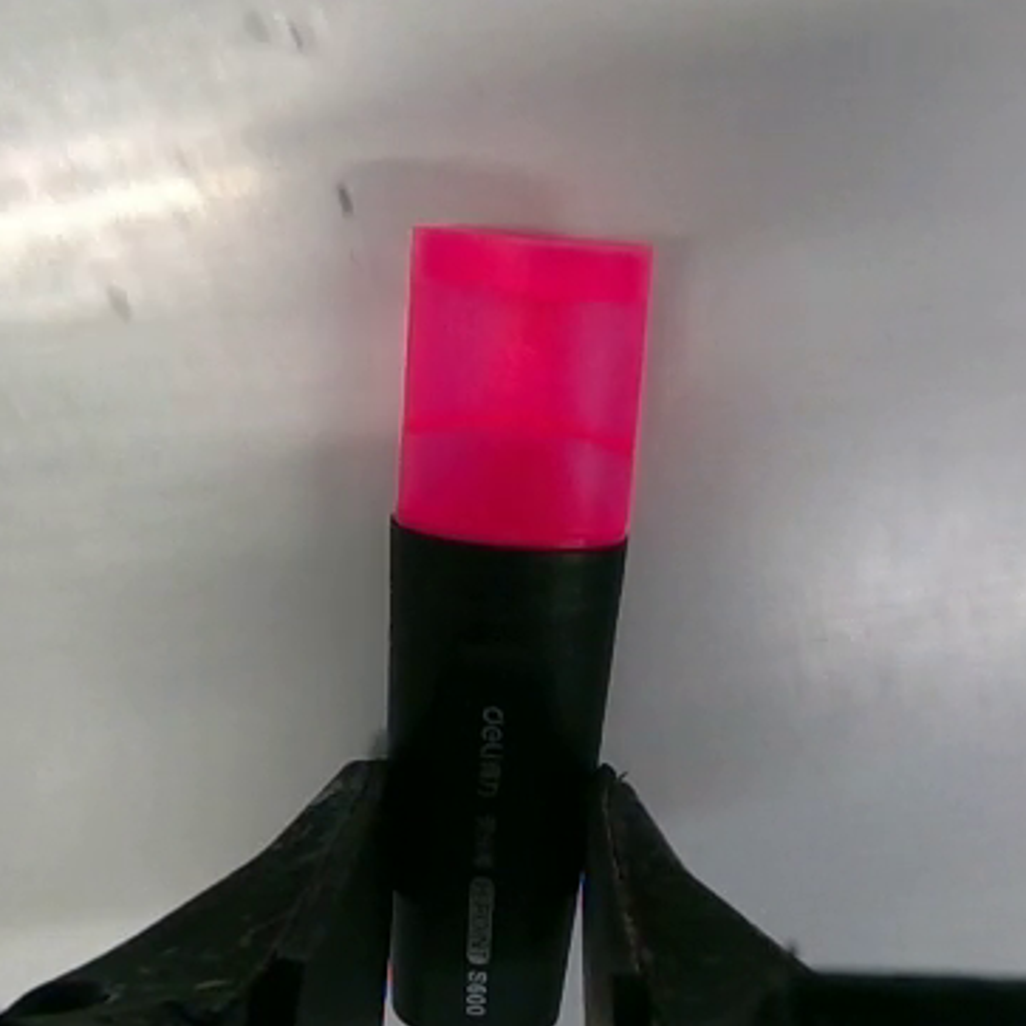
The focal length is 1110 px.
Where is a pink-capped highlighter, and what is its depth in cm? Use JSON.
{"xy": [524, 323], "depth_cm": 11.3}
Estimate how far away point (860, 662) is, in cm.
15.4
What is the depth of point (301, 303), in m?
0.129
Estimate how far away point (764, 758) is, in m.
0.158
